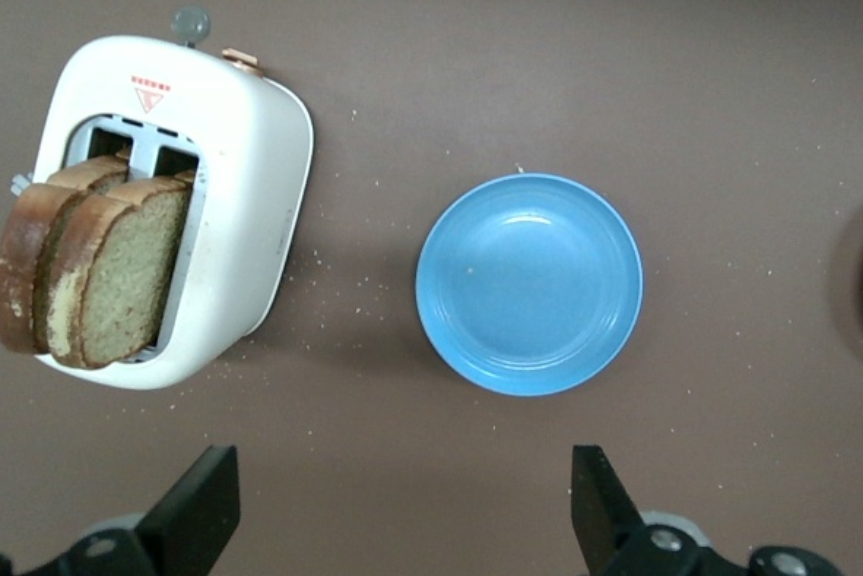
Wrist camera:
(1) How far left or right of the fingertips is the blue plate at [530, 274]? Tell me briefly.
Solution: From here, 8.9cm right.
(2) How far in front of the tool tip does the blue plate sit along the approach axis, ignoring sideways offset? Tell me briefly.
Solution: Around 34.8cm forward.
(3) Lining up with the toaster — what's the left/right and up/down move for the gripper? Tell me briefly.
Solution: 14.4cm left and 12.7cm up in the gripper's frame.
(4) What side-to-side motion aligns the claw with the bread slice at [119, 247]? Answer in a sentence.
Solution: It comes to 16.2cm left.
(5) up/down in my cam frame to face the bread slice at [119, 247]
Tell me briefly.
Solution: Up, in the image.
